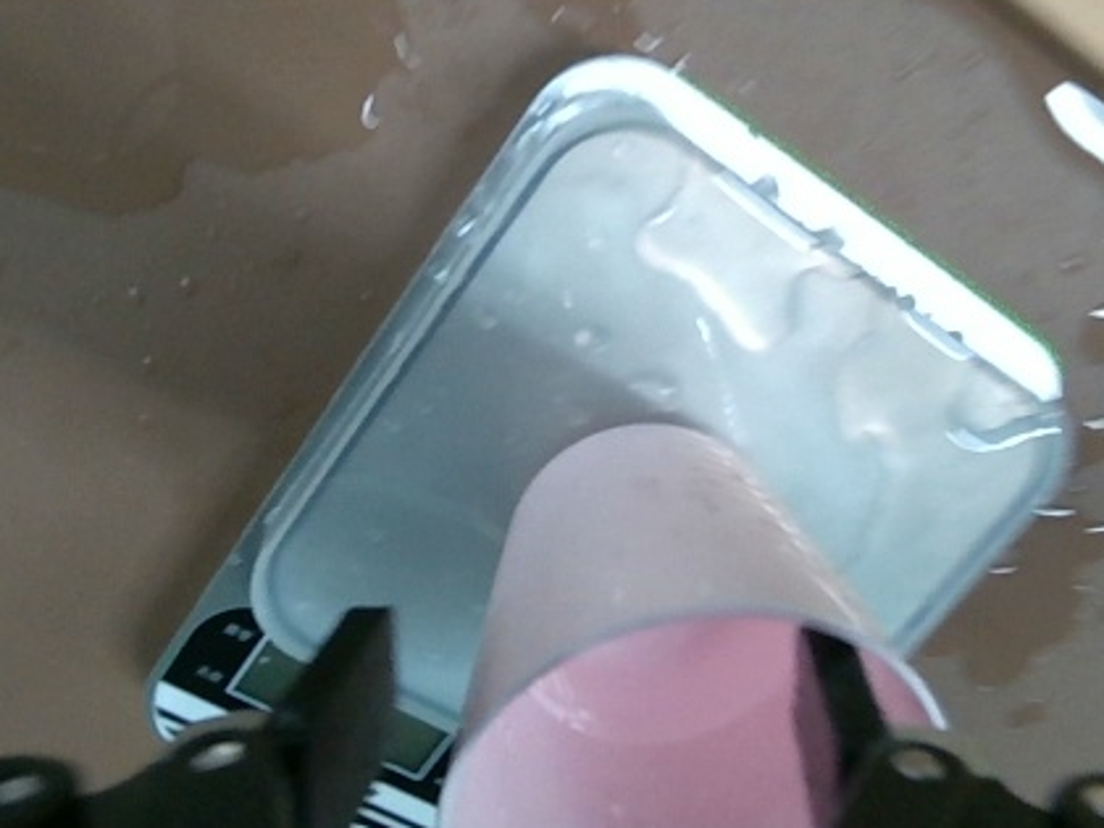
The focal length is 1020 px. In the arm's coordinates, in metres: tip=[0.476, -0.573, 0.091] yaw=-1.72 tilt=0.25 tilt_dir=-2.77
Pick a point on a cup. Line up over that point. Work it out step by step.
Cup: at (632, 787)
Going straight down, the gripper lands at: (568, 441)
Error right in the picture ≈ 0.007 m
Error up in the picture ≈ -0.030 m
Picture right, in the arm's axes = (cos(yaw), sin(yaw)) = (cos(-1.72), sin(-1.72)) = (-0.149, -0.989)
Picture up, in the arm's axes = (-sin(yaw), cos(yaw)) = (0.989, -0.149)
Move = error right × picture right + error up × picture up = 0.007 × (-0.149, -0.989) + (-0.030) × (0.989, -0.149) = (-0.031, -0.002) m
New position = tip + move = (0.476, -0.573) + (-0.031, -0.002) = (0.445, -0.575) m
Length of the move = √((-0.031)² + (-0.002)²) = 0.031 m
Lined up already (within 0.02 m)? 0.031 ≥ 0.02, so no
